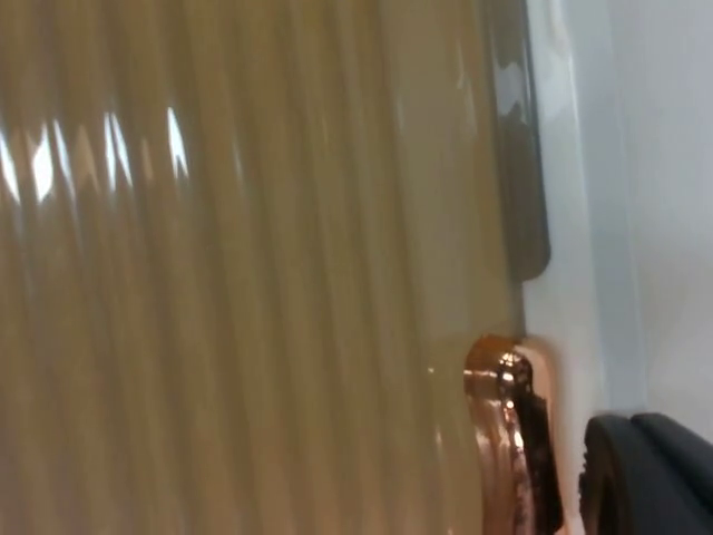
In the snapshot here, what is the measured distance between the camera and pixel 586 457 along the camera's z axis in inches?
4.63

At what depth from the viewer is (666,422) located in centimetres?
11.4

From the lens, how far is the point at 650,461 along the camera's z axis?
3.90 inches

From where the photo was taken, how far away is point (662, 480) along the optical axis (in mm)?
93

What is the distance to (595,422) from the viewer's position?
0.380 feet

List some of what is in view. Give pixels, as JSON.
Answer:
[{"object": "amber ribbed lid", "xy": [245, 280]}]

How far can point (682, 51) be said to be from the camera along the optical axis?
0.531 ft

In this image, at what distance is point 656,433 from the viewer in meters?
0.11
